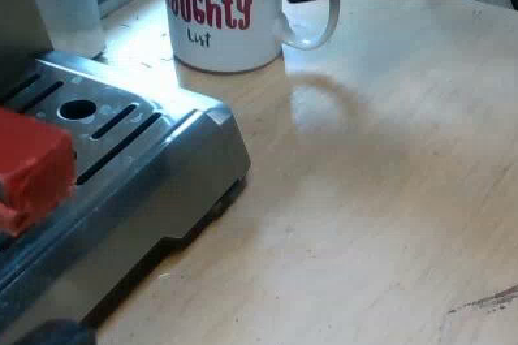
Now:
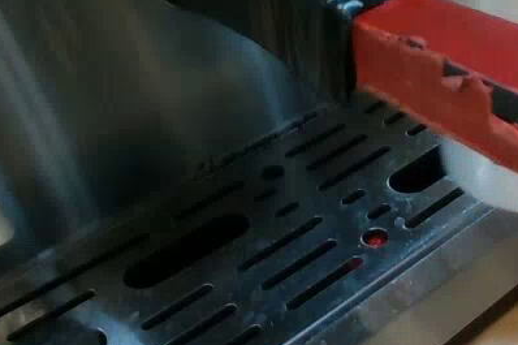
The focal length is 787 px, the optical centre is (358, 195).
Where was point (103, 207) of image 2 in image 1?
out of view
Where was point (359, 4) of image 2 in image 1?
out of view
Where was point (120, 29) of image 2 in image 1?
out of view
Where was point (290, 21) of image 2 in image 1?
out of view
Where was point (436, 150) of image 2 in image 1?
hidden
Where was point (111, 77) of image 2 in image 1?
out of view
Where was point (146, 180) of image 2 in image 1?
out of view
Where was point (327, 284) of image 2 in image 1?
out of view
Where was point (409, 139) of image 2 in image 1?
out of view
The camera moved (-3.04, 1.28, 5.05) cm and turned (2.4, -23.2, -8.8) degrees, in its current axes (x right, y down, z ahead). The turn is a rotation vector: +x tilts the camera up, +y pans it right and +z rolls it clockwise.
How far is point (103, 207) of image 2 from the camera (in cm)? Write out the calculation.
Match in image 1: out of view, so can't triangulate
Depth by eye: about 33.3 cm
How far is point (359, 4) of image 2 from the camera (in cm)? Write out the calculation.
Match in image 1: out of view, so can't triangulate
Depth by eye: about 15.2 cm
